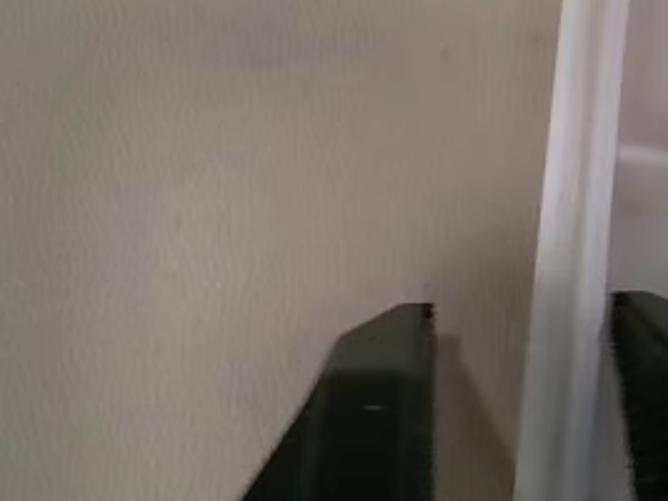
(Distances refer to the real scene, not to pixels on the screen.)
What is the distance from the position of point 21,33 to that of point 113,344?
1.54 inches

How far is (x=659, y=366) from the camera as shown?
77 millimetres

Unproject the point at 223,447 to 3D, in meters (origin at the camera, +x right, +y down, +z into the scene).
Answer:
(-0.011, 0.021, 0.108)

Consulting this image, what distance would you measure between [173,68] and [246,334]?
0.108ft

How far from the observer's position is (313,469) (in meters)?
0.070

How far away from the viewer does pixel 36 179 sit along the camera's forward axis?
116 millimetres

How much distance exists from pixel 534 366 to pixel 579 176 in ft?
0.069

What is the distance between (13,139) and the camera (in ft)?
0.387

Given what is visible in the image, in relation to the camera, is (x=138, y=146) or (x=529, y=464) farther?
(x=138, y=146)

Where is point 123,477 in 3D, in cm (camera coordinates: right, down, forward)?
(-2.2, 2.4, 10.8)

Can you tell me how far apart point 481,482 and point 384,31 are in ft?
0.176

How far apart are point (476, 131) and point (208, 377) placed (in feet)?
0.134

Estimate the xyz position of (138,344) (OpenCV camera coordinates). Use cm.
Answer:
(-2.1, 1.0, 11.1)

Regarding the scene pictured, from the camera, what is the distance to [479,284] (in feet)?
0.354

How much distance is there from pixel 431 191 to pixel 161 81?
0.034 metres

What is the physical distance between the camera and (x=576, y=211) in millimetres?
101

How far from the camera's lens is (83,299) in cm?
11.3

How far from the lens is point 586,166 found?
0.335ft

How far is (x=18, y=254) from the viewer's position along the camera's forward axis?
0.115m
